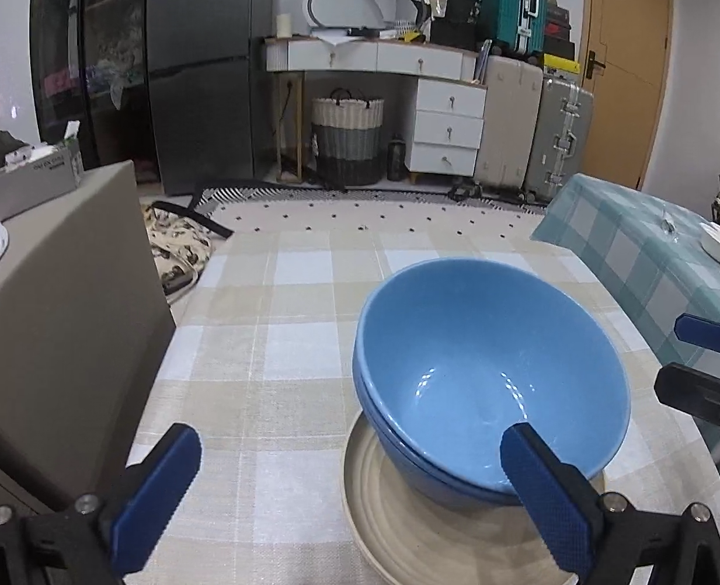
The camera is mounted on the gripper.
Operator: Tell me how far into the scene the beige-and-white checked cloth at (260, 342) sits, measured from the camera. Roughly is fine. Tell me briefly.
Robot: Roughly 35 cm from the viewpoint.
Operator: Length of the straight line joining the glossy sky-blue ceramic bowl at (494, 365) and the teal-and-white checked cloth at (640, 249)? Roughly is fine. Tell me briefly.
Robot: 50 cm
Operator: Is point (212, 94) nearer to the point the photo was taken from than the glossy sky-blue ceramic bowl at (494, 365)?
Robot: no
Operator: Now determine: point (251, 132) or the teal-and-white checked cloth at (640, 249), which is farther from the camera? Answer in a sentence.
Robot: Point (251, 132) is the farther one.
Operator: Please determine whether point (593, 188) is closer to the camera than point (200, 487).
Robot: no
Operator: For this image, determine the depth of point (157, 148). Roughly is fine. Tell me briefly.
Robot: 145 cm from the camera.
